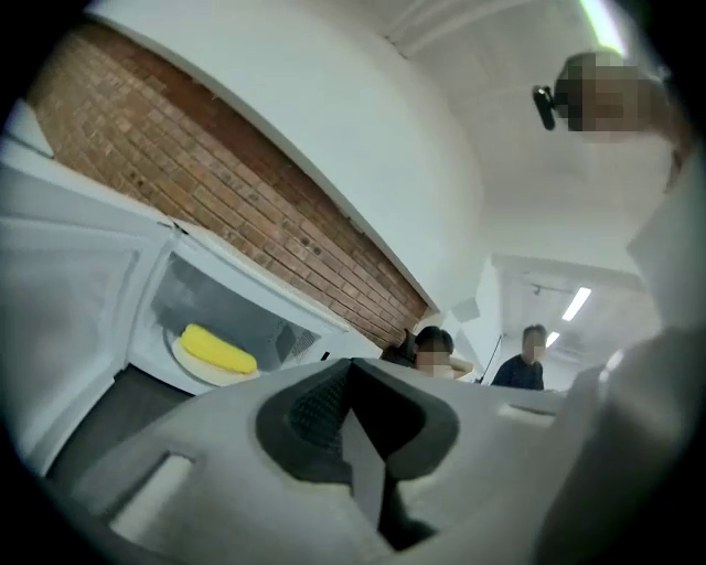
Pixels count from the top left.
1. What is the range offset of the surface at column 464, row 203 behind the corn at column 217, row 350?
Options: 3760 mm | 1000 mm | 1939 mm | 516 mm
1000 mm
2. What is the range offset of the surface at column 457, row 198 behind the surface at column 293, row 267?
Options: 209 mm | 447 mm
447 mm
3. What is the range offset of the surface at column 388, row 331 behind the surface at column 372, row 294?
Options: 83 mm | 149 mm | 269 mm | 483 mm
149 mm
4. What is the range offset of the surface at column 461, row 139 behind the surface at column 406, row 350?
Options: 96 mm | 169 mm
169 mm
